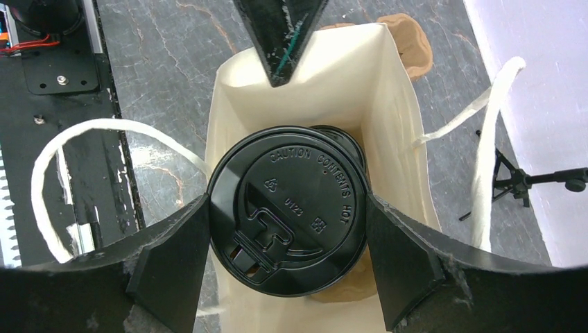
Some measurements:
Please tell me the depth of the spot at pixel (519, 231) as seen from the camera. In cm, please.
58.9

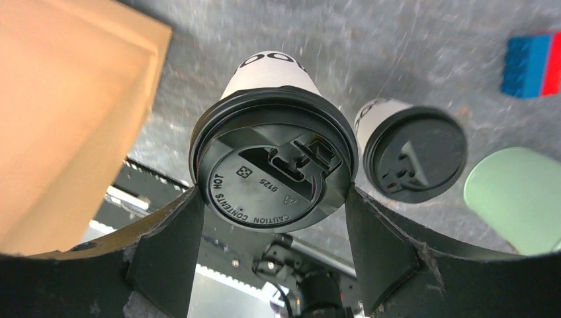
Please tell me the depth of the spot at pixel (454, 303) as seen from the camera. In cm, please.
5.9

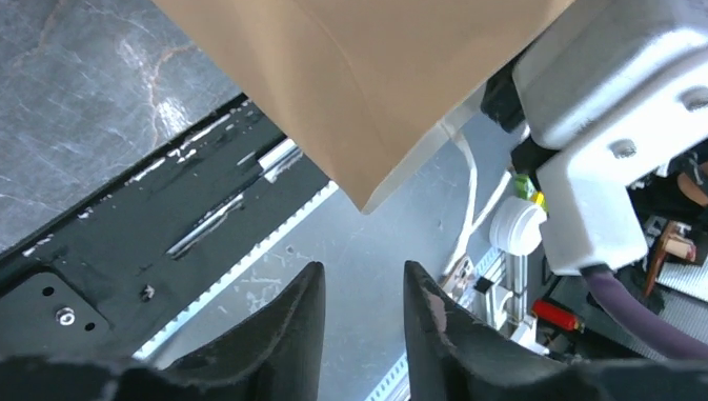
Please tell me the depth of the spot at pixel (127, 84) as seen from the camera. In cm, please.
28.3

